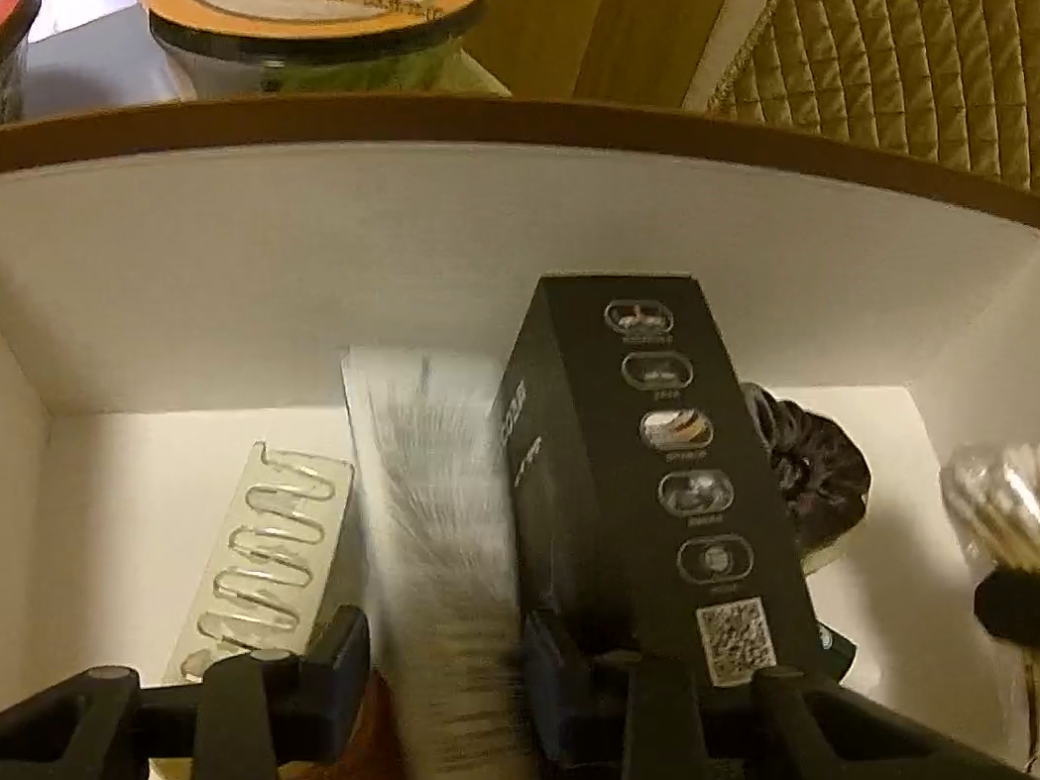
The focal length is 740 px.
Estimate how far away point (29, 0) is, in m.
0.20
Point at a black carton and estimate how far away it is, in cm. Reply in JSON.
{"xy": [651, 517], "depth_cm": 14.0}
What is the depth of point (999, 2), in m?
0.37
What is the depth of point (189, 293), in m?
0.18
